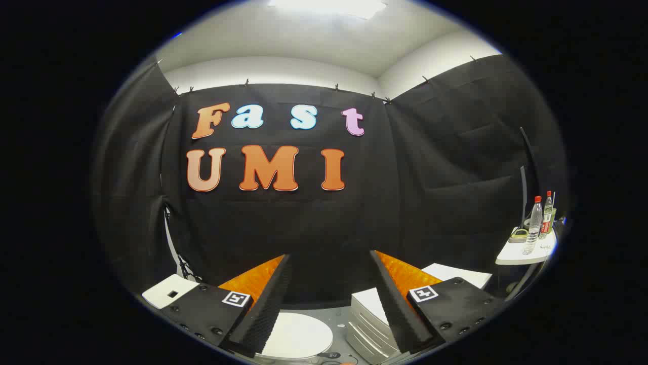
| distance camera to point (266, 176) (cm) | 104.3 |
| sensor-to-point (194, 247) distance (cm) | 92.2 |
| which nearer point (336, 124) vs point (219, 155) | point (219, 155) |
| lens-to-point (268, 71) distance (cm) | 173.6 |
